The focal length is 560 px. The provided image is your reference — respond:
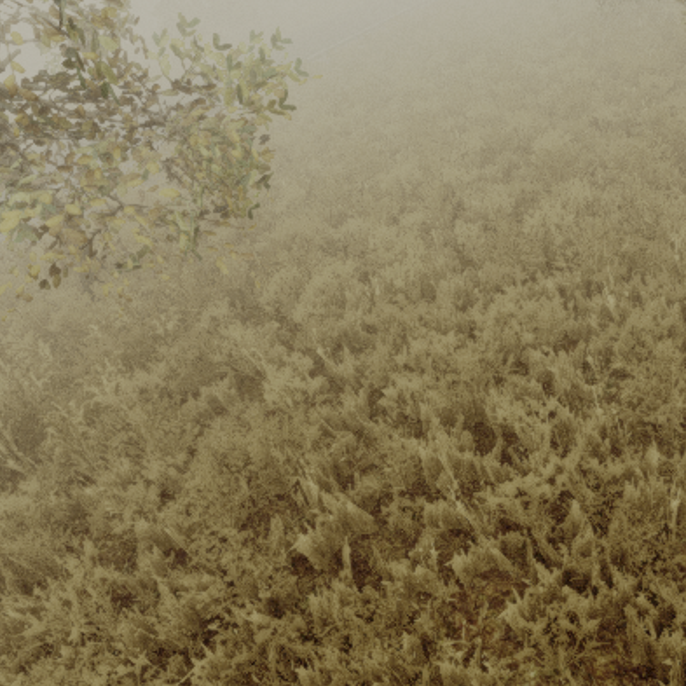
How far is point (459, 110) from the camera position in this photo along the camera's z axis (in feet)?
32.8

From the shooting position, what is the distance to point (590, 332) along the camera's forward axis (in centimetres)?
477

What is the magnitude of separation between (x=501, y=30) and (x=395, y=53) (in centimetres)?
329

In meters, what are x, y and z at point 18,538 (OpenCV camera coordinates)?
(-2.35, 1.40, 4.78)

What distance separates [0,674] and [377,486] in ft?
7.93

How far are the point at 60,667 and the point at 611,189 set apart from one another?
6.44m

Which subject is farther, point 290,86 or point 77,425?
point 290,86

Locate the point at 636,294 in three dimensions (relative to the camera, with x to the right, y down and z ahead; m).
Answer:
(2.58, -0.43, 4.57)

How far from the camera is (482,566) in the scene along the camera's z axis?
11.8 feet

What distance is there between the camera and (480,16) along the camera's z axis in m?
16.6

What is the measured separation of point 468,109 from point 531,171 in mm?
3980

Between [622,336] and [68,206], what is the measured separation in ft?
14.6

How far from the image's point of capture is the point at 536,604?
10.5ft

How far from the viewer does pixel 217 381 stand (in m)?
5.65

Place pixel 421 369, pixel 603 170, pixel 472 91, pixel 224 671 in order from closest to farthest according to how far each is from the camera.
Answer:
pixel 224 671 < pixel 421 369 < pixel 603 170 < pixel 472 91

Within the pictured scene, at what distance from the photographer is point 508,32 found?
1446cm

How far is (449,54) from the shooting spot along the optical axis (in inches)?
515

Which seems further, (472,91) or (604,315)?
(472,91)

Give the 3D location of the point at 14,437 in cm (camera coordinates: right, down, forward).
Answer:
(-295, 81, 581)

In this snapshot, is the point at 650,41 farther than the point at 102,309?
Yes

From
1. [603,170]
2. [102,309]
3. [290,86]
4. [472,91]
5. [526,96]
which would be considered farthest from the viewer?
[290,86]

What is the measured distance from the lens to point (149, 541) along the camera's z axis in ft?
15.2

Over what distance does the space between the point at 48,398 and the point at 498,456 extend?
14.4 feet
